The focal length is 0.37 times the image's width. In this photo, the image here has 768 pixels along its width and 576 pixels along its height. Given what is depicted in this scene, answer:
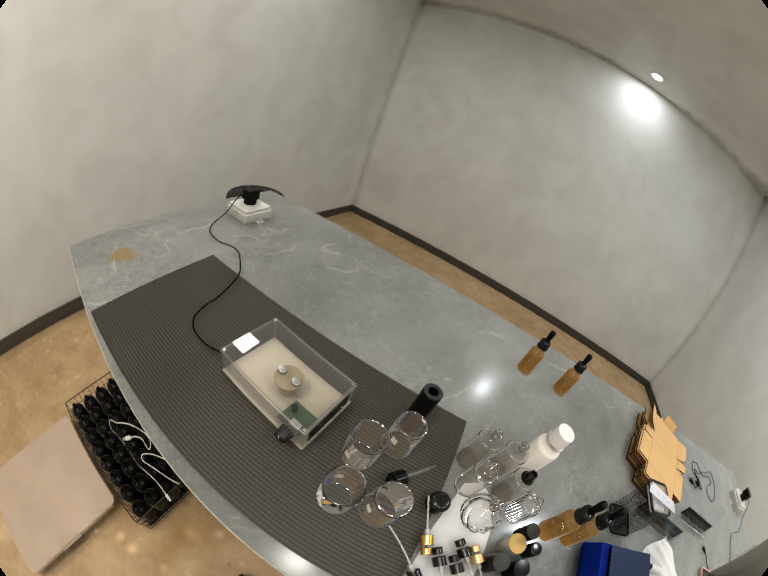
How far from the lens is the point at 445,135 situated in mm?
2341

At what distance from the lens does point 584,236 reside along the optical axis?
206.9 centimetres

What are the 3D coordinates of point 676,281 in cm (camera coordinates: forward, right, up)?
(167.8, 274.2, 6.1)

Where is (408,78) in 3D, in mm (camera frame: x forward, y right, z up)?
(2253, 237, 2029)

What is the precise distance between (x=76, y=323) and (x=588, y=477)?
2.038m

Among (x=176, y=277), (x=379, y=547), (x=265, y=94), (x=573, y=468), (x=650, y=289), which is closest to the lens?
(x=379, y=547)

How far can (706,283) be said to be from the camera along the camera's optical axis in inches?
58.17

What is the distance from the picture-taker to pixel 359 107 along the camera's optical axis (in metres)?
2.215

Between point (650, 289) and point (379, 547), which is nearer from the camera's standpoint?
point (379, 547)

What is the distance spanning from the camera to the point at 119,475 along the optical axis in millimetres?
479

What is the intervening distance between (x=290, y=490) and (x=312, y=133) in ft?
7.438

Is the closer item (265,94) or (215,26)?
(215,26)

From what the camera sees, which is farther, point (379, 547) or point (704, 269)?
point (704, 269)

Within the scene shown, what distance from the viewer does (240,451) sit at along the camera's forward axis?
25.7cm

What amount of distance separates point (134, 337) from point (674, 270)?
335.0cm

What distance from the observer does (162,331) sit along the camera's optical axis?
1.102 feet

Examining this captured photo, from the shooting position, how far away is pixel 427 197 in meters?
2.661

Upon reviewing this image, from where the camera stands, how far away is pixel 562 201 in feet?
6.782

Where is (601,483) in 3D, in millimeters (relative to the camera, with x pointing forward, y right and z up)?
(326, 396, -356)

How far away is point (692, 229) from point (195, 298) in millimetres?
3309

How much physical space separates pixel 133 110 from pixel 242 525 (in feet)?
5.159

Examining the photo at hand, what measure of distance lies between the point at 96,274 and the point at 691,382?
363.1 cm

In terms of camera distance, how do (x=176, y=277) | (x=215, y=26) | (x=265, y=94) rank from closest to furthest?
(x=176, y=277)
(x=215, y=26)
(x=265, y=94)
